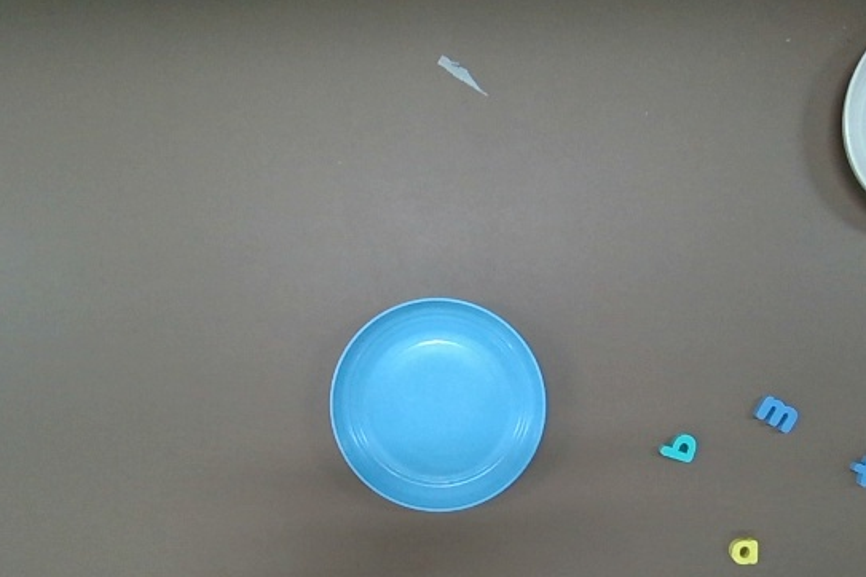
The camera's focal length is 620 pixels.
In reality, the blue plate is 20 centimeters wide.
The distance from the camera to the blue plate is 59 centimeters.
